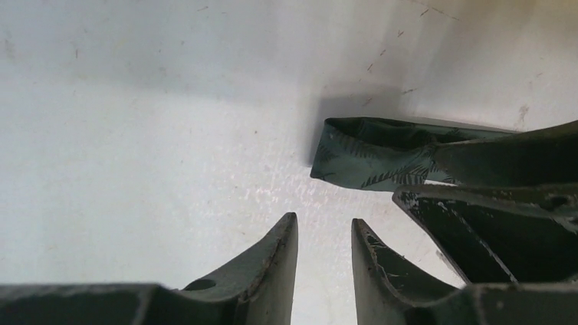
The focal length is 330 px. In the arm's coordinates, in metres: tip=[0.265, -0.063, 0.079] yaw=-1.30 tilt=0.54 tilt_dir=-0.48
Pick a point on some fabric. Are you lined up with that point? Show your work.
Fabric: at (376, 151)
Spot straight below the gripper: (279, 161)
Gap right in the image ≈ 0.056 m
Gap up in the image ≈ 0.007 m
Image right, in the arm's axes = (cos(yaw), sin(yaw)) = (cos(-1.30), sin(-1.30)) = (0.267, -0.964)
Image up, in the arm's axes = (-sin(yaw), cos(yaw)) = (0.964, 0.267)
Move = gap right × image right + gap up × image up = 0.056 × (0.267, -0.964) + 0.007 × (0.964, 0.267) = (0.022, -0.052) m
New position = tip + move = (0.265, -0.063) + (0.022, -0.052) = (0.287, -0.115) m
Length of the move = √(0.022² + (-0.052)²) = 0.056 m
Lined up (within 0.02 m)? 0.056 ≥ 0.02, so no
